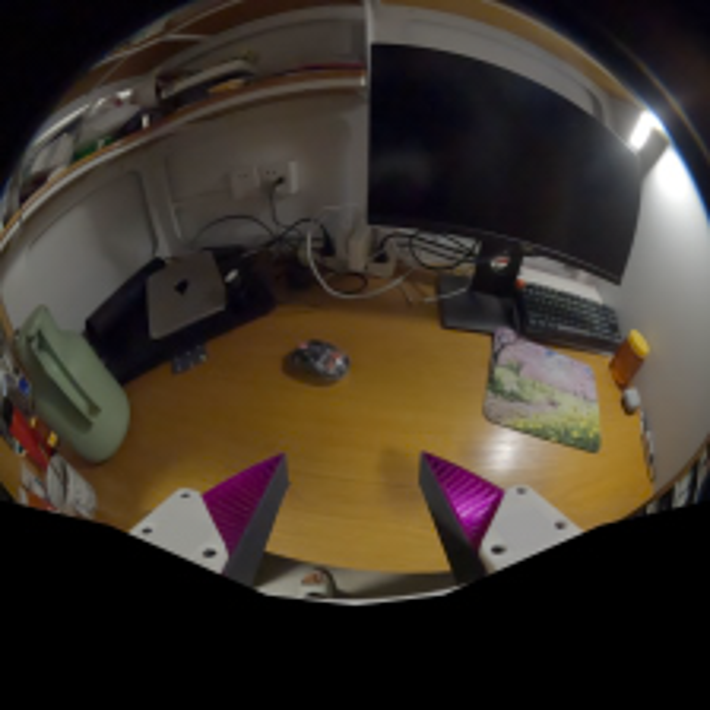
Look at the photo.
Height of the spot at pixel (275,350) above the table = 0.0 cm.
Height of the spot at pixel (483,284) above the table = 4.0 cm.
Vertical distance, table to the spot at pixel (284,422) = 0.0 cm.
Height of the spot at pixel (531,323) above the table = 5.1 cm.
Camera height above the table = 34.7 cm.
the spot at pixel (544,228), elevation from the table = 23.2 cm.
